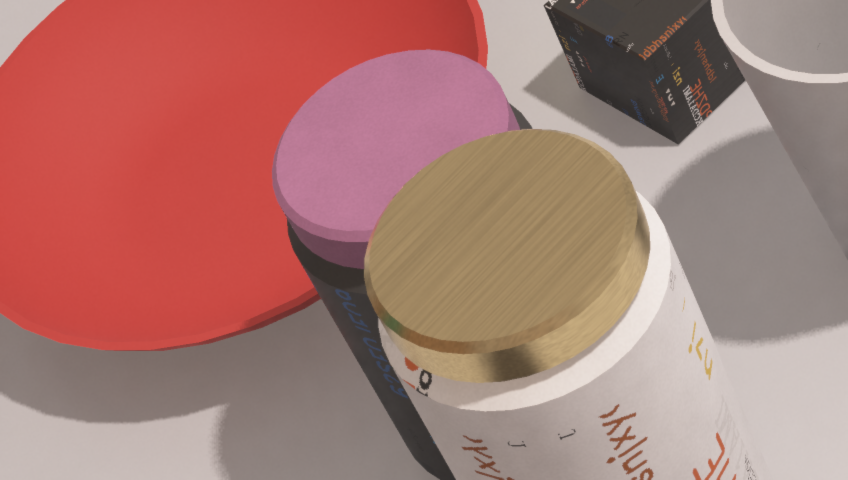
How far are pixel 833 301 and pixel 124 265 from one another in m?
0.230

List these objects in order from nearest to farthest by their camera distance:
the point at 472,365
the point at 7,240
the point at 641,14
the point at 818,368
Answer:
the point at 472,365
the point at 818,368
the point at 641,14
the point at 7,240

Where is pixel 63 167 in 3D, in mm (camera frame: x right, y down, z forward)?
(-116, -23, 938)

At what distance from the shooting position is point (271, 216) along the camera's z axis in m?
0.903

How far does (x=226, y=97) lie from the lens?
945mm

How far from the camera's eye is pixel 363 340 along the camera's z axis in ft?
2.507

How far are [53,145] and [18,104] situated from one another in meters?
0.018

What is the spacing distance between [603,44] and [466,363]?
0.734 feet

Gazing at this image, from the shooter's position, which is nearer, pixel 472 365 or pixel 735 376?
pixel 472 365

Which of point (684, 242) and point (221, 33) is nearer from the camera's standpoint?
point (684, 242)

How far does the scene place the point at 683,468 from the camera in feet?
2.278

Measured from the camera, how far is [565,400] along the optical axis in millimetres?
660

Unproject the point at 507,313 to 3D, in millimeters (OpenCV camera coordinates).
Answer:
(19, 16, 653)

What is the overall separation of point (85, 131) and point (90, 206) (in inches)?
1.15

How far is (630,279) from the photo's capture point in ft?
2.159

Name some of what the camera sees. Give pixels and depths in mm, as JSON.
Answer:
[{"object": "bowl", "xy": [174, 158], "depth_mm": 935}]

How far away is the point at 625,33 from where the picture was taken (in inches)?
33.52

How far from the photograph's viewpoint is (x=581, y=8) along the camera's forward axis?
86.4 cm
